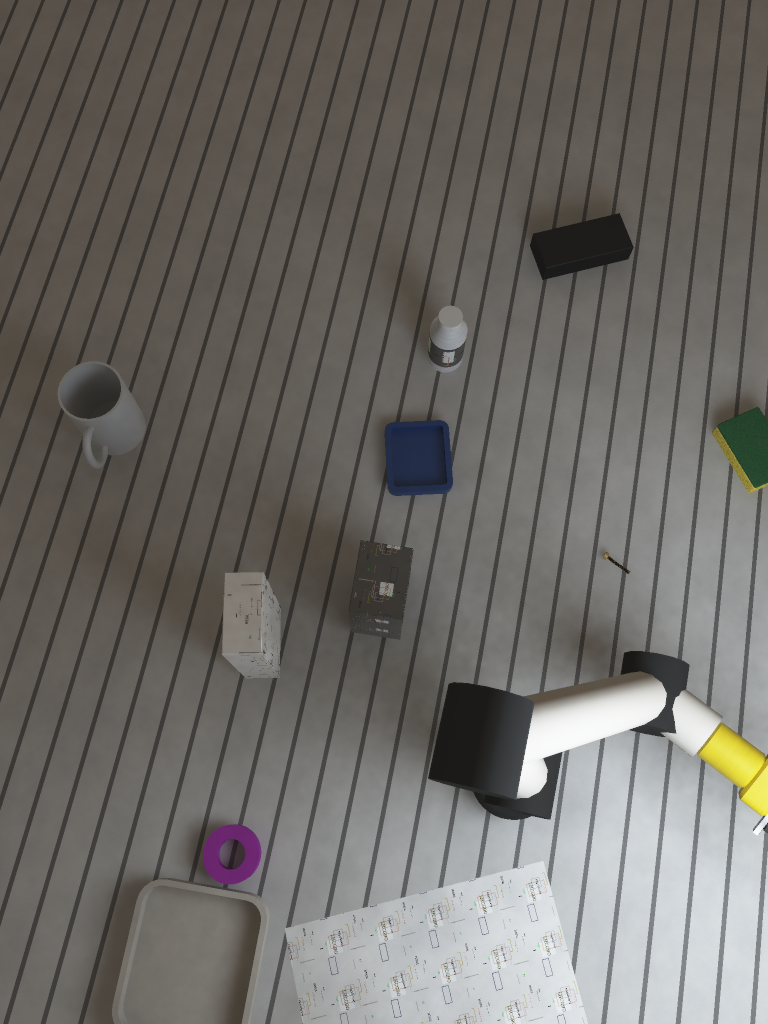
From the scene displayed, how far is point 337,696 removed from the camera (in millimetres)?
1101

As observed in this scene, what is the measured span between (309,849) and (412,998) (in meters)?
0.190

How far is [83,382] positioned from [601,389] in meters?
0.661

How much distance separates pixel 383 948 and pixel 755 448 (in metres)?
0.745

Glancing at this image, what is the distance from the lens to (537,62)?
4.552 ft

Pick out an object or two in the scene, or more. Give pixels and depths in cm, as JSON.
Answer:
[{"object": "box", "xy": [251, 625], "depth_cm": 94.5}, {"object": "tray", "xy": [418, 458], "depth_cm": 119.0}]

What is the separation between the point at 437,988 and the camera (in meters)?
1.006

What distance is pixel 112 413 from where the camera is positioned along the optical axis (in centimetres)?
109.5

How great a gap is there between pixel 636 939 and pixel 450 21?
128.7 centimetres

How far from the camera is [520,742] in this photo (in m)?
0.716

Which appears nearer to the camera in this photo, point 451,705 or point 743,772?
point 451,705

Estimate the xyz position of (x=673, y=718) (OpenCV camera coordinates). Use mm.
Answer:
(299, 213, 961)

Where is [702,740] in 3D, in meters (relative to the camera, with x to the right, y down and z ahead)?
(0.325, 0.233, 0.949)

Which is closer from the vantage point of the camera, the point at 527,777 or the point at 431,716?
the point at 527,777

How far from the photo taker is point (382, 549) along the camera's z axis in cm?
102.9

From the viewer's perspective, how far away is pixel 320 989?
1005 mm

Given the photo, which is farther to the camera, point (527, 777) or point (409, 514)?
point (409, 514)

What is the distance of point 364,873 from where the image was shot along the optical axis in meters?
1.042
